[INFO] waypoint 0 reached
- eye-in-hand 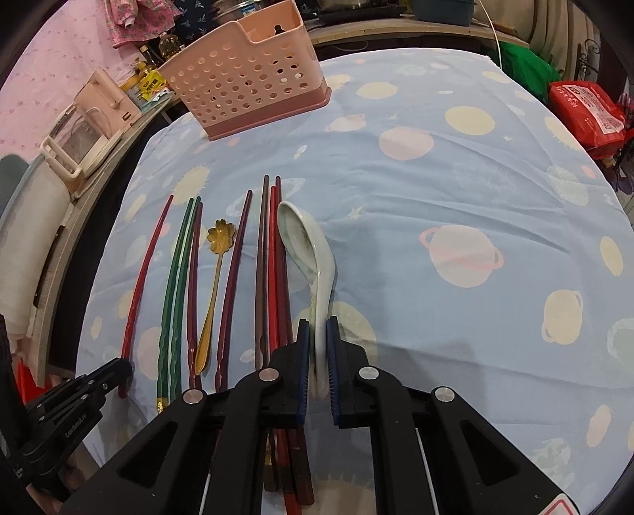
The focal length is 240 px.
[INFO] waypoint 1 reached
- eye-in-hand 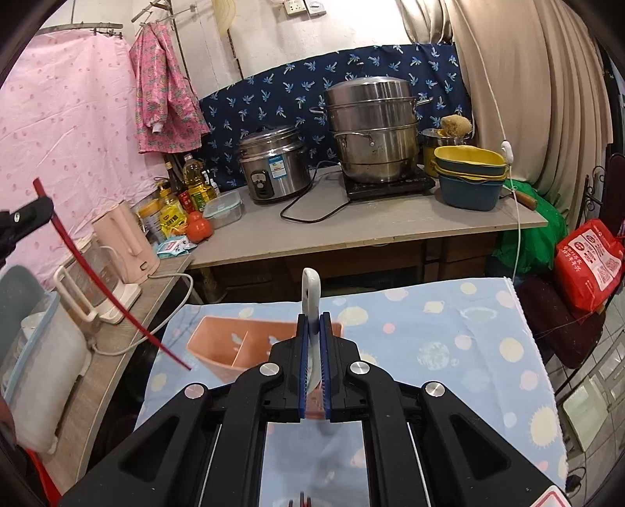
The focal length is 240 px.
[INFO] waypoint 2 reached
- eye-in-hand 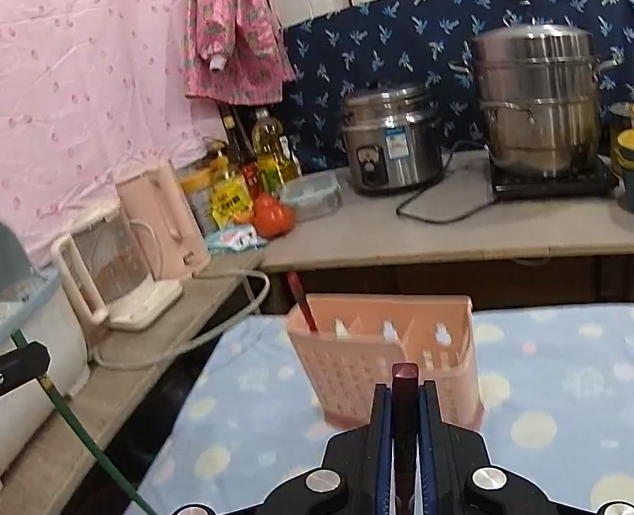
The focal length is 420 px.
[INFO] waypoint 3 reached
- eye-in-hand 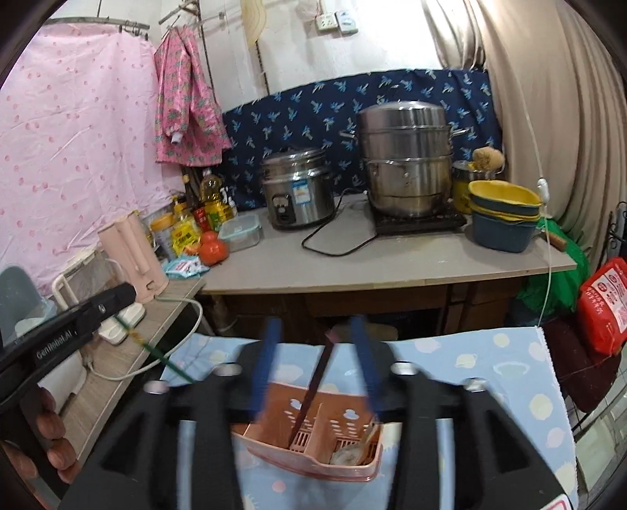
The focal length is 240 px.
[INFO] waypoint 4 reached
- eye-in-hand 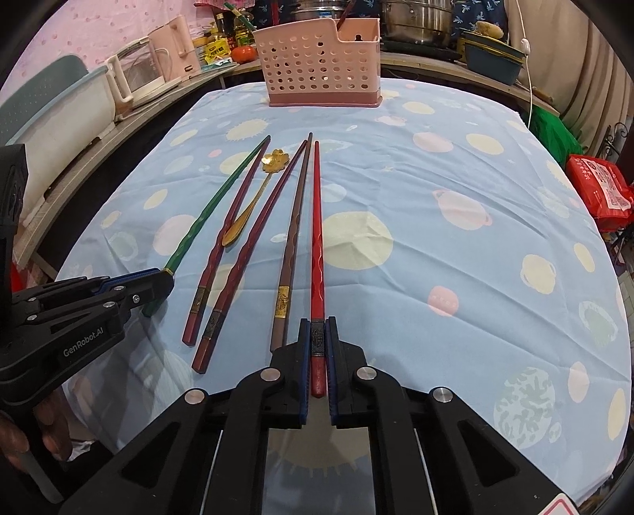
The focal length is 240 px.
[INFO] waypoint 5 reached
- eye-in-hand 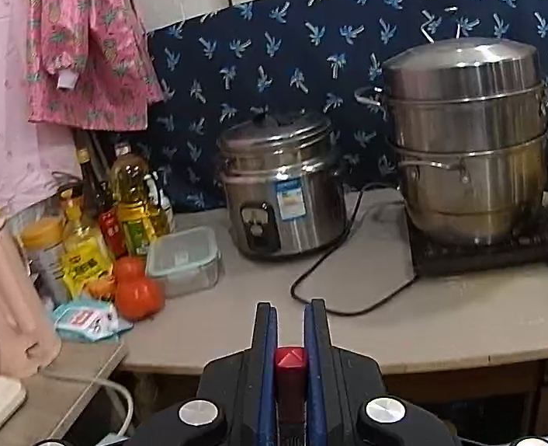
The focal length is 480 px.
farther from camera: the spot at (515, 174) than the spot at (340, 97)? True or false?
false

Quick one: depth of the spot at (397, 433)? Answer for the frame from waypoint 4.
0.047m

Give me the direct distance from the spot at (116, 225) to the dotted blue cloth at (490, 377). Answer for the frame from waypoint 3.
0.825m

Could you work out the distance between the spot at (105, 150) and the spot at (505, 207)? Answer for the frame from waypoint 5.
0.993m

